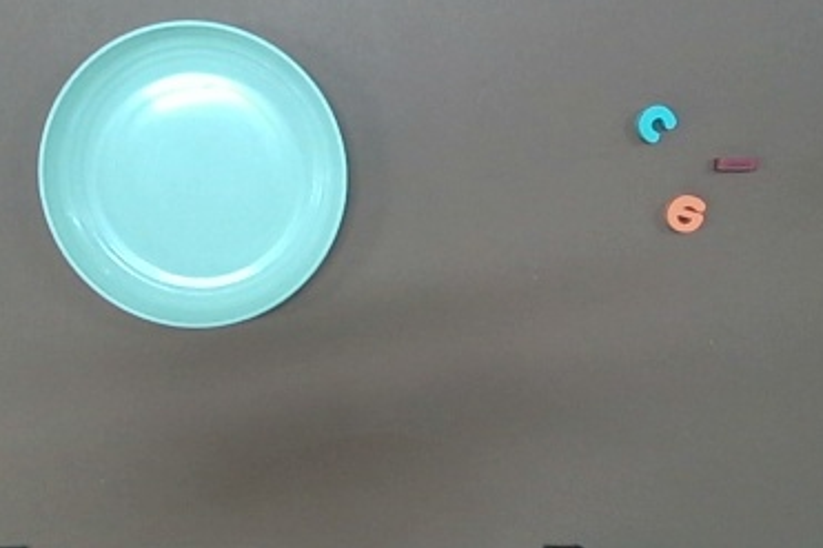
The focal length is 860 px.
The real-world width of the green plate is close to 7.7 inches.
